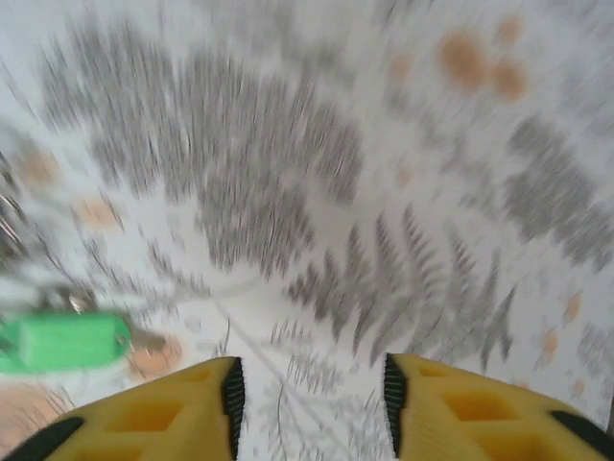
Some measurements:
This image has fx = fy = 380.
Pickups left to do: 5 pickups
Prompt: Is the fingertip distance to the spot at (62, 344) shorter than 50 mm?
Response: nope

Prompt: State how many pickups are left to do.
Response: There are 5 pickups left to do.

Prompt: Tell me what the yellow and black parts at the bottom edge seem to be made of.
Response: They seem to be made of plastic, with black rubbery tips.

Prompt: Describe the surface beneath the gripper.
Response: A pale surface with a grey and orange leaf print

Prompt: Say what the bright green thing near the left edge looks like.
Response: It is a small, blurry object with a bright green, roughly rectangular body.

